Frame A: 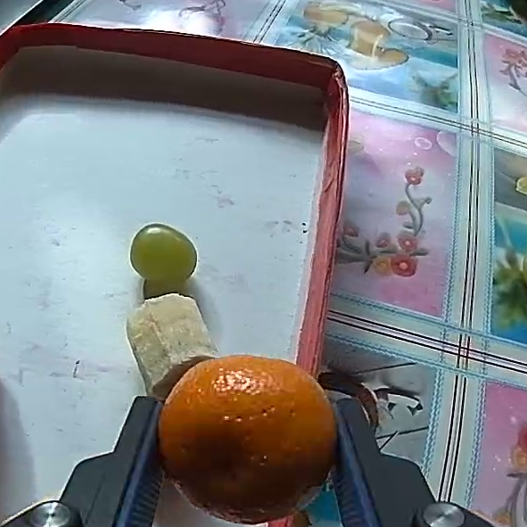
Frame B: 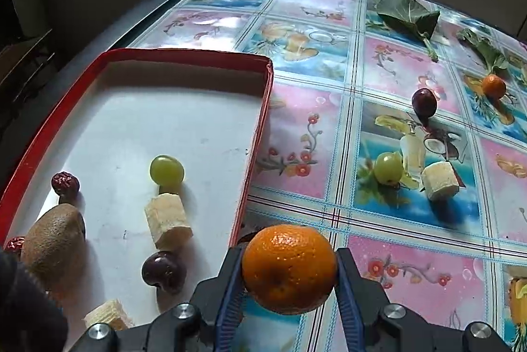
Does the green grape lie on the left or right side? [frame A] Left.
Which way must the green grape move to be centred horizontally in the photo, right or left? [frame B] Right.
